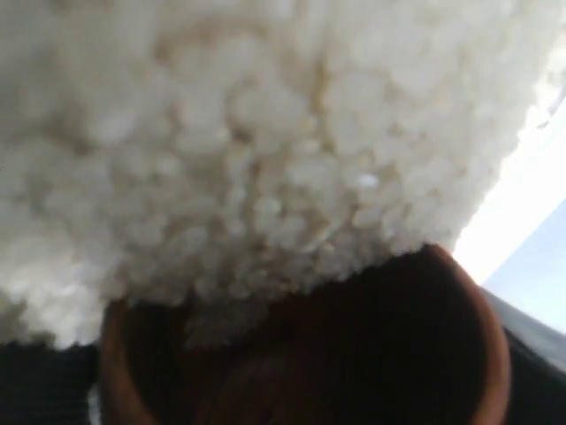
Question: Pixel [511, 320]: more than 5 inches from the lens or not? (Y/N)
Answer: N.

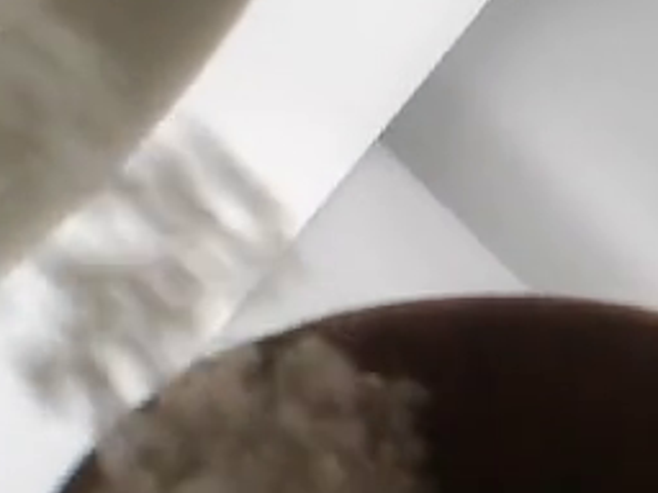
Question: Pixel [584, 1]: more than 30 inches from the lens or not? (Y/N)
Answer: N.

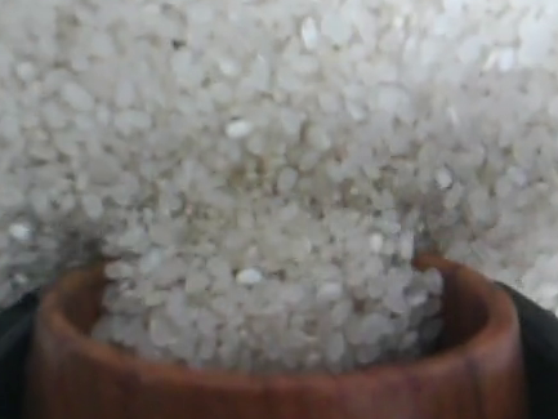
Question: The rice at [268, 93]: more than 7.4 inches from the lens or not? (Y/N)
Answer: N.

